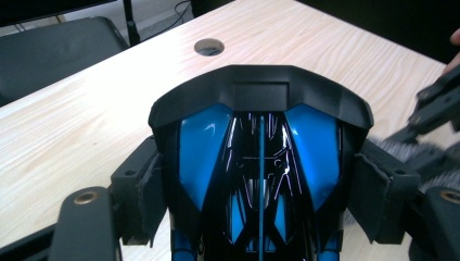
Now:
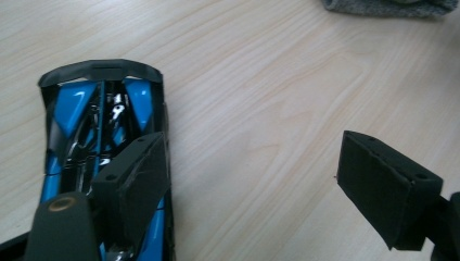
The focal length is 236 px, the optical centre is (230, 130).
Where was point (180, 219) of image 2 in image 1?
out of view
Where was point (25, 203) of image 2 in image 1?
out of view
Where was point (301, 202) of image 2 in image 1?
out of view
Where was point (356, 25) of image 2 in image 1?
hidden
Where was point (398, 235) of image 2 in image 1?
on the gripper
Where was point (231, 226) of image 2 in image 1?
out of view
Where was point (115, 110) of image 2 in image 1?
moved
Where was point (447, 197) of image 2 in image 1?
out of view
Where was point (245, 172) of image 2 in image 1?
out of view
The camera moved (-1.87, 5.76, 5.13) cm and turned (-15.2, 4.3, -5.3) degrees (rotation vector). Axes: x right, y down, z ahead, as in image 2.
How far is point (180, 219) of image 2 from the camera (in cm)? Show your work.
Match in image 1: out of view, so can't triangulate
Depth by eye ~ 14.9 cm
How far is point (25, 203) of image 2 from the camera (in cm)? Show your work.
Match in image 1: out of view, so can't triangulate
Depth by eye ~ 13.9 cm
